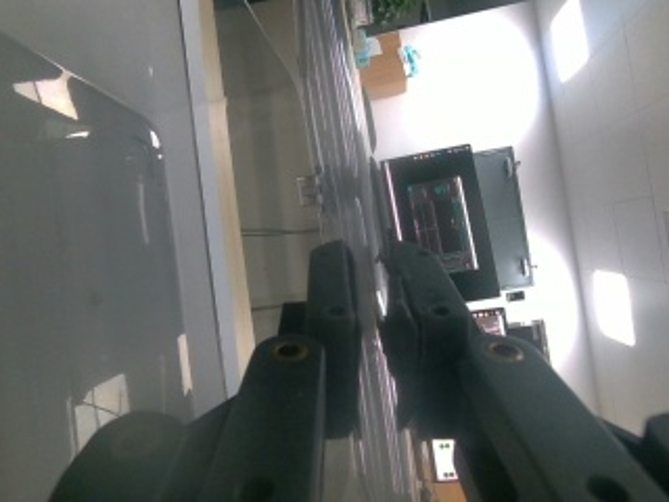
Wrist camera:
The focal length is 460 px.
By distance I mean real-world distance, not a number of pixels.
Report the point-to-point distance between the spot at pixel x=561, y=314 and the spot at pixel x=550, y=201. A rough figure will do. Use a full sentence.
=> Measured point to point, the spot at pixel x=561, y=314 and the spot at pixel x=550, y=201 are 98 cm apart.
What is the distance between the camera and the spot at pixel x=561, y=314? A rough figure will do. Use a full sentence.
=> In camera coordinates, the spot at pixel x=561, y=314 has a depth of 393 cm.
Relative to the spot at pixel x=375, y=352, how far back does the spot at pixel x=552, y=210 sit? A rough figure will do. Use a full sentence.
=> Depth-wise, the spot at pixel x=552, y=210 exceeds the spot at pixel x=375, y=352 by 379 cm.
What's the depth to the spot at pixel x=49, y=339? A rough figure will do. Use a full sentence.
=> Measured from the camera, the spot at pixel x=49, y=339 is 18 cm away.
Which is closer: the spot at pixel x=550, y=201, the spot at pixel x=26, y=214? Use a full sentence.
=> Comparing the spot at pixel x=550, y=201 and the spot at pixel x=26, y=214, the smaller distance from the camera belongs to the spot at pixel x=26, y=214.
What is the distance between the camera and the spot at pixel x=49, y=21? A rough figure will do. Use a full sentence.
=> Relative to the camera, the spot at pixel x=49, y=21 sits at a depth of 21 cm.
